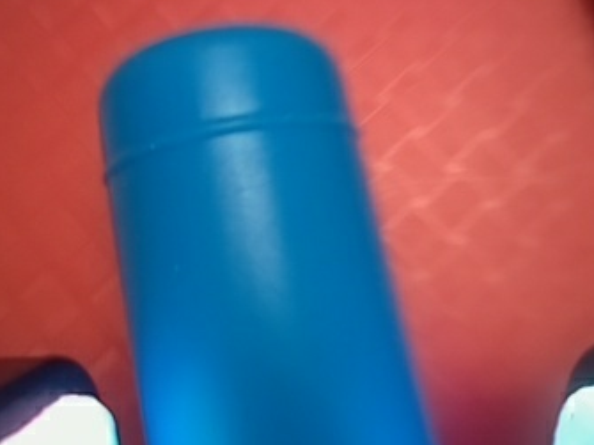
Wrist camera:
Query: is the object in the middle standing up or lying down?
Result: looks like it's lying down
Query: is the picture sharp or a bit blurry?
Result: a bit blurry
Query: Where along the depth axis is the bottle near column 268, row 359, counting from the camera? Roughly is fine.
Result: About 6 centimeters
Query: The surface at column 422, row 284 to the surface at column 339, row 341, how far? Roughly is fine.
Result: About 3 centimeters
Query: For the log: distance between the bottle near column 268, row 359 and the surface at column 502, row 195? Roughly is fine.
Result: About 5 centimeters
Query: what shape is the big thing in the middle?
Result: it's a cylinder with a rounded edge at the end.
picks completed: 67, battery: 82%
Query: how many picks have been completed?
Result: 67 picks
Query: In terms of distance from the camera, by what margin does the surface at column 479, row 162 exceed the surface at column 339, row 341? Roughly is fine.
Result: About 3 centimeters
